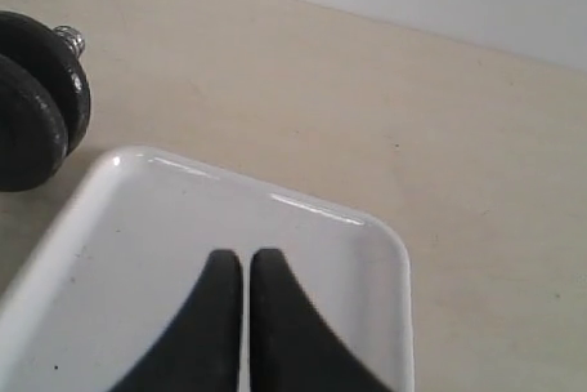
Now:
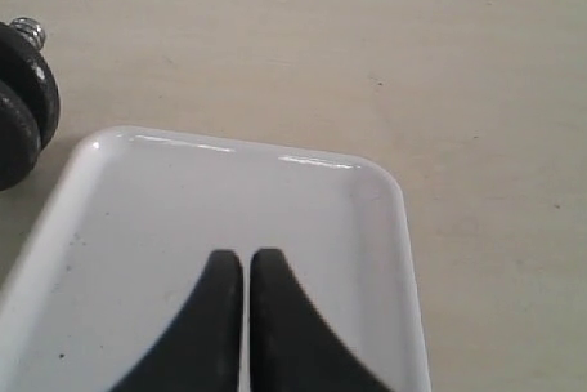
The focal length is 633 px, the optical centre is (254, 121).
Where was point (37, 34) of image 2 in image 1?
[77, 43]
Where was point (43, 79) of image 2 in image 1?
[79, 89]
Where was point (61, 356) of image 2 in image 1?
[55, 367]
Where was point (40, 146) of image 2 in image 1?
[65, 153]
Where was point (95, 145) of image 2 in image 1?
[116, 160]
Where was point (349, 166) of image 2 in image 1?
[359, 223]
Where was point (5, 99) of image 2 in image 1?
[42, 104]
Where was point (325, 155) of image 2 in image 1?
[337, 206]
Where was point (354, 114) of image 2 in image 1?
[369, 170]
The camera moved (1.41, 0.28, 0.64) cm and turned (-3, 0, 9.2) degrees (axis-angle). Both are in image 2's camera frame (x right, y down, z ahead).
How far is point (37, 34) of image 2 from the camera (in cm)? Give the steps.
In image 1: (77, 43)
Lens distortion: small
With the camera's turn undone = (77, 43) rotated by (3, 0, -9.2) degrees = (63, 39)
Parallax in x = 63 - 37 = 26 px
Pixels from centre = 63 - 254 = -191 px
Depth = (focal length * move right - pixels from centre * move ahead) / parallax = (633 * 1.41 - (-191) * 0.64) / 26 = (892.53 - (-122.24)) / 26 = 1014.77 / 26 = 39.0 cm
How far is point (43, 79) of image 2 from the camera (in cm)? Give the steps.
In image 1: (79, 89)
Lens distortion: small
With the camera's turn undone = (79, 89) rotated by (3, 0, -9.2) degrees = (73, 84)
Parallax in x = 73 - 43 = 30 px
Pixels from centre = 73 - 254 = -181 px
Depth = (focal length * move right - pixels from centre * move ahead) / parallax = (633 * 1.41 - (-181) * 0.64) / 30 = (892.53 - (-115.84)) / 30 = 1008.37 / 30 = 33.6 cm
